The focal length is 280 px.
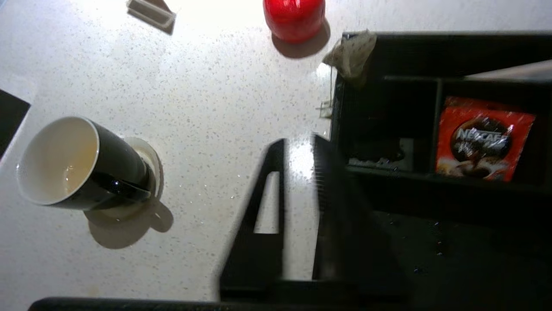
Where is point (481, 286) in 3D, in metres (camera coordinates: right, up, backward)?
(0.175, -0.108, -0.231)

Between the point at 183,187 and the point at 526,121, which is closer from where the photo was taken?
the point at 526,121

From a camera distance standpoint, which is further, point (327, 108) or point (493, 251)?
point (327, 108)

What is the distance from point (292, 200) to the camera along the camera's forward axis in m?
0.296

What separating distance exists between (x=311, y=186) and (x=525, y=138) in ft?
0.609

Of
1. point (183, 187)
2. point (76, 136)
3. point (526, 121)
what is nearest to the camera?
point (526, 121)

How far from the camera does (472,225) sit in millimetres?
247

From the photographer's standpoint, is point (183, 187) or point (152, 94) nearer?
point (183, 187)

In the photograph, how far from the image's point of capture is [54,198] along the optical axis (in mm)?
272

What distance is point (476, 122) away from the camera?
0.744ft

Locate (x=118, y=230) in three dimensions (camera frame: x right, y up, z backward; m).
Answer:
(-0.190, -0.086, -0.332)

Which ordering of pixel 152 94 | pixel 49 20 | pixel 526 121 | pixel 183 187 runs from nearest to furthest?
pixel 526 121
pixel 183 187
pixel 152 94
pixel 49 20

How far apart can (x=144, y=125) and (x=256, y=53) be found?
0.587ft

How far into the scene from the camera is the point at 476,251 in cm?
24.0

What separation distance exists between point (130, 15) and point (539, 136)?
549mm

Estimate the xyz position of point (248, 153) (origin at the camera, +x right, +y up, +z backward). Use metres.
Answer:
(-0.032, 0.006, -0.323)

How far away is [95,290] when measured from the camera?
12.46 inches

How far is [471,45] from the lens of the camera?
0.708ft

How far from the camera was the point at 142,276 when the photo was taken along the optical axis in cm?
30.8

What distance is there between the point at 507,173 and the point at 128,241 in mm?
391

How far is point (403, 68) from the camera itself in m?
0.245

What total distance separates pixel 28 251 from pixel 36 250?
0.011m

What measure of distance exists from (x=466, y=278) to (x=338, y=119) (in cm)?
17.6
